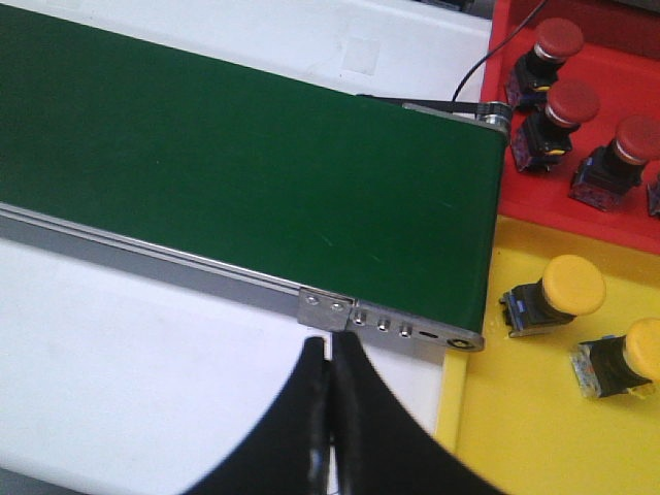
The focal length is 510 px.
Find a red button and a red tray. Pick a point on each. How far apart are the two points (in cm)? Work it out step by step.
Red button: at (560, 38), depth: about 39.4 cm
Red tray: at (617, 61), depth: about 49.4 cm
Gap across the image: about 10.2 cm
Depth gap = 49.4 - 39.4 = 10.0 cm
Straight-line distance = sqrt(gap across the image^2 + depth gap^2) = sqrt(10.2^2 + 10.0^2) = 14.3 cm
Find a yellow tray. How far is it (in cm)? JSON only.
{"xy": [517, 420], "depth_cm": 34.4}
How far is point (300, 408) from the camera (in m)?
0.081
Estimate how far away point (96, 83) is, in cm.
35.0
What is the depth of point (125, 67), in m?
0.357
